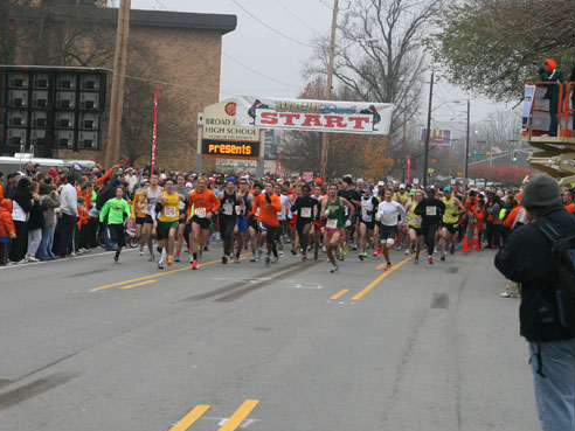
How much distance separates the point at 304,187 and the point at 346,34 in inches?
1776

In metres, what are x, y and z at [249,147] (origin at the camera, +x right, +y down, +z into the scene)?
(-1.98, -3.53, 51.76)

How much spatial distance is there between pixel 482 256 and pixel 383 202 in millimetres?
7589

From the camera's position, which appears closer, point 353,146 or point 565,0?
point 565,0

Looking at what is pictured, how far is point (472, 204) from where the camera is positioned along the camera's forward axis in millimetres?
32064

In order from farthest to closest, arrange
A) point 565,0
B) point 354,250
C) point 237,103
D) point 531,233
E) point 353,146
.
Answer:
1. point 353,146
2. point 237,103
3. point 354,250
4. point 565,0
5. point 531,233

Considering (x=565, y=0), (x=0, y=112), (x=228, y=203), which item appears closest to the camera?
(x=565, y=0)

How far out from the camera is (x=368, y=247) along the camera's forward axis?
3336cm

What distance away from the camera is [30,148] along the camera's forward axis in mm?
32593

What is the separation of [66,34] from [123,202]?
32.7 metres

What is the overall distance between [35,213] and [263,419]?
14.6 m

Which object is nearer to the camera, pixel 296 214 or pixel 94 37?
pixel 296 214

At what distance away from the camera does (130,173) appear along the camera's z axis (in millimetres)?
29977

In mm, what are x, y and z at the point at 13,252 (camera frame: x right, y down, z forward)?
(-5753, 784, 20661)

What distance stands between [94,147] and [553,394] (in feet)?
84.8

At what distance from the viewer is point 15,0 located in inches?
2038

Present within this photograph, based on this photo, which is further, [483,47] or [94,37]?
[94,37]

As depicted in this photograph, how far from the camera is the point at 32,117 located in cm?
3034

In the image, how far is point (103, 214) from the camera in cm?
2395

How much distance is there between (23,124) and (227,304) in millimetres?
17960

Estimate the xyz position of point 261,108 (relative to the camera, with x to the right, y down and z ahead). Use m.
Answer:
(-1.06, -4.32, 39.98)

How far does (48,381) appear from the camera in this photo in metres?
8.40

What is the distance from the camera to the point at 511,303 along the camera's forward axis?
1663 centimetres
